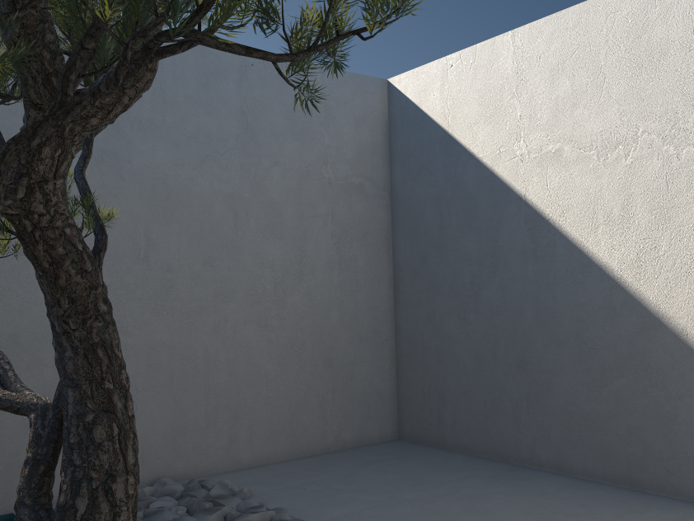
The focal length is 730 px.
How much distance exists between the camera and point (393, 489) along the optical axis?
13.4 feet

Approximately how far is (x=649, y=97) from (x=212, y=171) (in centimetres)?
264

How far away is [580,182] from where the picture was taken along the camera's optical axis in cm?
420

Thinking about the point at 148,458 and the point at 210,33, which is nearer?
the point at 210,33

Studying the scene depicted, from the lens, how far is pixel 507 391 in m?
4.64

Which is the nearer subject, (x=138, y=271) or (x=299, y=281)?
(x=138, y=271)

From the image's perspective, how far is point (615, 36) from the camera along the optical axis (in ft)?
13.2

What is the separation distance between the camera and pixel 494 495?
390 centimetres

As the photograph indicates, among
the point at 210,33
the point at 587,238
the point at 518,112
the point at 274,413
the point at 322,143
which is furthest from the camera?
the point at 322,143

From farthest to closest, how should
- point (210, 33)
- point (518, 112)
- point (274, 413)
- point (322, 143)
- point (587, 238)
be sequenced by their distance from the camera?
point (322, 143), point (274, 413), point (518, 112), point (587, 238), point (210, 33)

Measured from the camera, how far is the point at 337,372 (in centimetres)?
522

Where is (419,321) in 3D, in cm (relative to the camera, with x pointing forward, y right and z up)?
(532, 54, -45)

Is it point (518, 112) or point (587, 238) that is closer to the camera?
point (587, 238)

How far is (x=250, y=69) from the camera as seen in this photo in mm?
4948

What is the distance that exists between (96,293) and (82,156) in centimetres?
41

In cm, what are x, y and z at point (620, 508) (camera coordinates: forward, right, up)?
(357, 138, -125)

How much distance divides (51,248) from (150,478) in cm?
336

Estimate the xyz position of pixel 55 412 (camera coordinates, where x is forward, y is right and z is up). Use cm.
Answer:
(144, -57, -30)

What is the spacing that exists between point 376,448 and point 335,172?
2.01 meters

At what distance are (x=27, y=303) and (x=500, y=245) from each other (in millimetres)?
2836

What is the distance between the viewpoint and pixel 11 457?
395 centimetres

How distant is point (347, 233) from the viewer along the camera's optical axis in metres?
5.34

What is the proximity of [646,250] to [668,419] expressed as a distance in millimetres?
900
